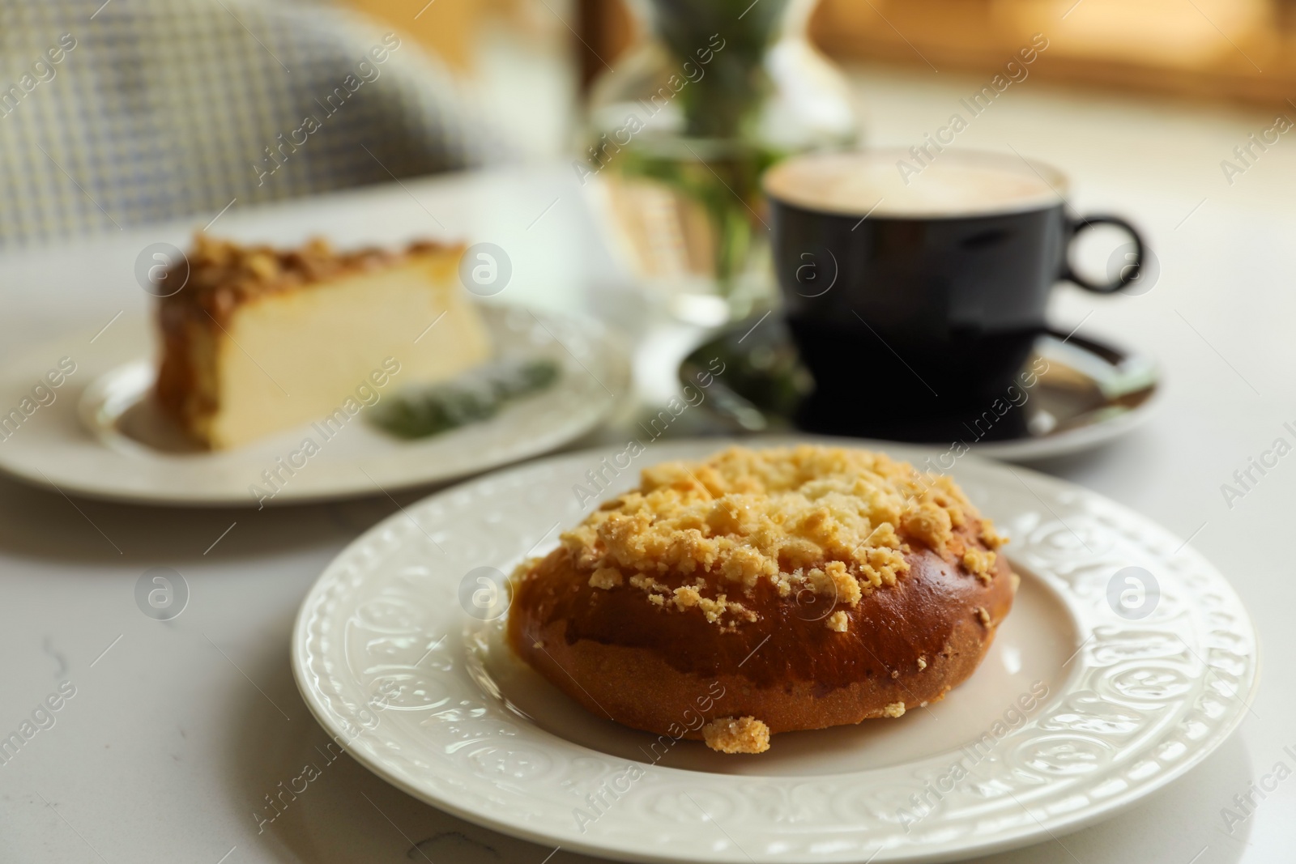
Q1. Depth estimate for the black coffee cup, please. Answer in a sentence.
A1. The depth is 54.1 cm.

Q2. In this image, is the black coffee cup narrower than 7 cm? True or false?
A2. False.

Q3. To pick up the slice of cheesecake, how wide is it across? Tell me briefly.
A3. About 5.6 cm, judging by the image.

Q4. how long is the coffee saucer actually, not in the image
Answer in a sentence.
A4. I'd put the coffee saucer at 14.5 cm.

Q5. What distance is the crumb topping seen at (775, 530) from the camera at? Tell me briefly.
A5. Depth: 42.6 cm.

